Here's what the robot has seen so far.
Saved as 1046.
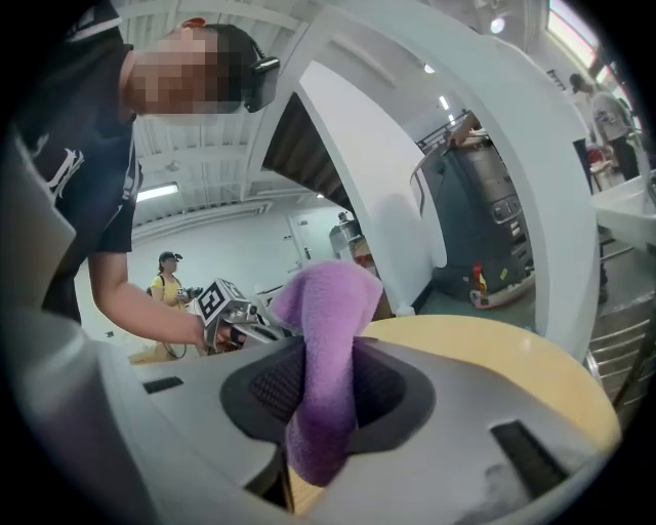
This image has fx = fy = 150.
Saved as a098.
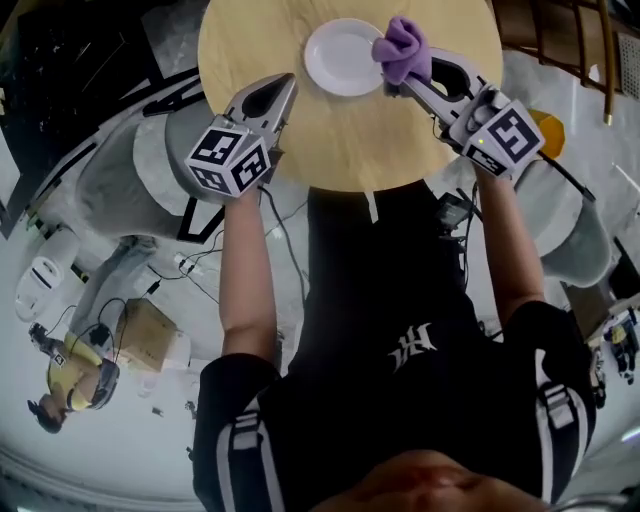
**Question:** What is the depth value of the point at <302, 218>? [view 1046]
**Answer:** 13.2 ft

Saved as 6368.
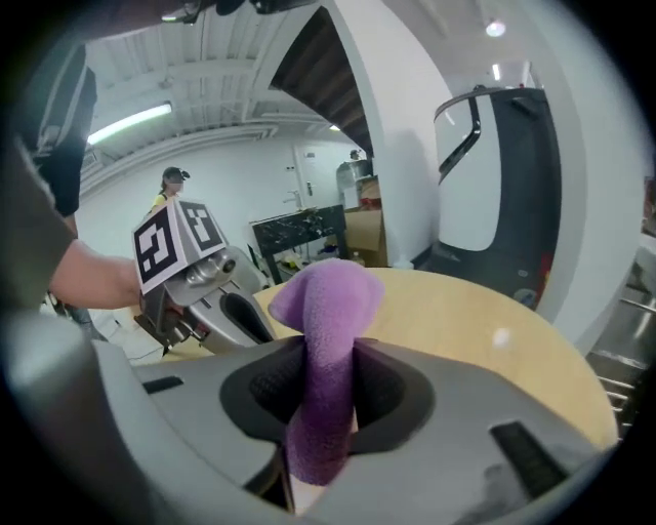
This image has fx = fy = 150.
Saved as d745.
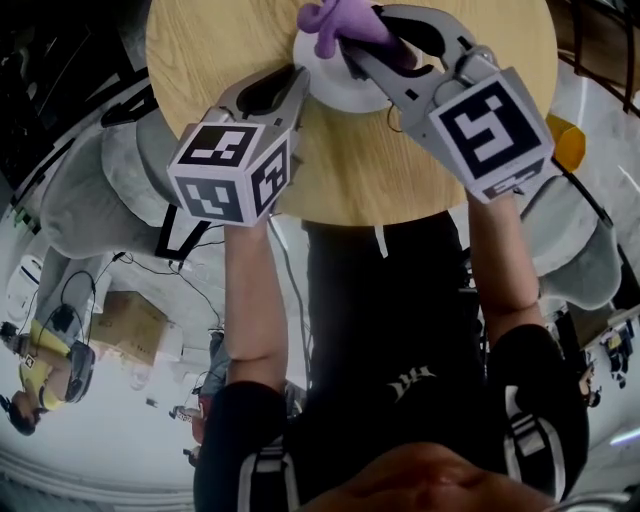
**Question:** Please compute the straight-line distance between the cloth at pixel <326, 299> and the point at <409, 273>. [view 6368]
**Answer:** 0.9 ft

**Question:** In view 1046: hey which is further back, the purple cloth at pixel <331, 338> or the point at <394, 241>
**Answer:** The point at <394, 241>

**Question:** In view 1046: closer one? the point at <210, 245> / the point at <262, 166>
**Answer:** The point at <262, 166>

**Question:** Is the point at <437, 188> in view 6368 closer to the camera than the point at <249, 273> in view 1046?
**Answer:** Yep

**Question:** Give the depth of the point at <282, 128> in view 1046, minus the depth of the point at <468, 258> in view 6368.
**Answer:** 3.0 ft

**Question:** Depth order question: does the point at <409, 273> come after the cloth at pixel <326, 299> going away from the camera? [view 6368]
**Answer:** Yep

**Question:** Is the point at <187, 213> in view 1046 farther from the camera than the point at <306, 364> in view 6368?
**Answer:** Yep

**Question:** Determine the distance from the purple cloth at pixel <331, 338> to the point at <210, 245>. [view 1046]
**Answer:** 12.1 ft

